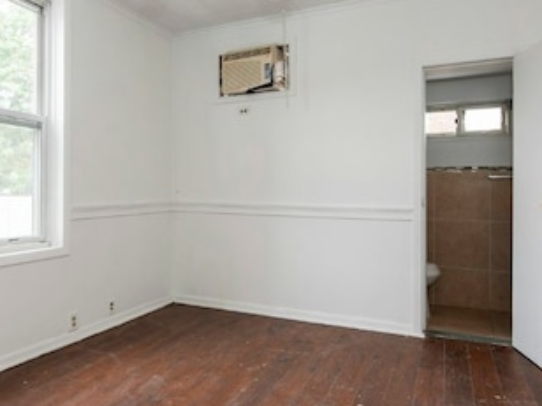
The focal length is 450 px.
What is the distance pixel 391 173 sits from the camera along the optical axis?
3560mm

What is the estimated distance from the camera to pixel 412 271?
138 inches

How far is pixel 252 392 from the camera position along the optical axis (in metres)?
2.45

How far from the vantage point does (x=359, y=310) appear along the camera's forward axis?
3646 millimetres

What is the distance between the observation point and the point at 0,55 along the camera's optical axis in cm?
260

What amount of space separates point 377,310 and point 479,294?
4.62ft

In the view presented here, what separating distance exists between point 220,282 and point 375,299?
4.29ft

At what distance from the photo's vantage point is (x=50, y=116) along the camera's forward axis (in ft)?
9.57

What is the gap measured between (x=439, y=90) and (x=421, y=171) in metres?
1.51

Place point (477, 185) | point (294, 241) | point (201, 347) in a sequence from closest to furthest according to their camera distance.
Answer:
1. point (201, 347)
2. point (294, 241)
3. point (477, 185)

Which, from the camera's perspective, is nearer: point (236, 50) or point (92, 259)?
point (92, 259)

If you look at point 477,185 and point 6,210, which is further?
point 477,185

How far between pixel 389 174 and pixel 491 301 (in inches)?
70.3

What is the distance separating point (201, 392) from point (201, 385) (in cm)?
8

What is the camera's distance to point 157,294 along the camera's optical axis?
3982 millimetres

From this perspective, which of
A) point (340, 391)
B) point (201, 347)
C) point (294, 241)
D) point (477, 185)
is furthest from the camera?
point (477, 185)

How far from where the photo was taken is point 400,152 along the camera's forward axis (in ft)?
11.6

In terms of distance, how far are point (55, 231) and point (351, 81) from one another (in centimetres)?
248

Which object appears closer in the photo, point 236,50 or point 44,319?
point 44,319

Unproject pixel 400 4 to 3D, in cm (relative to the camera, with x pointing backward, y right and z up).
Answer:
(-350, 92, 147)

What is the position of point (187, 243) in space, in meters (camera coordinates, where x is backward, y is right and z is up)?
(-4.16, -0.80, -0.37)

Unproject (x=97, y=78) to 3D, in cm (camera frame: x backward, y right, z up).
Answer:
(-324, -132, 94)

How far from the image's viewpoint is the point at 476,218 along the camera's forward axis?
4.56 metres
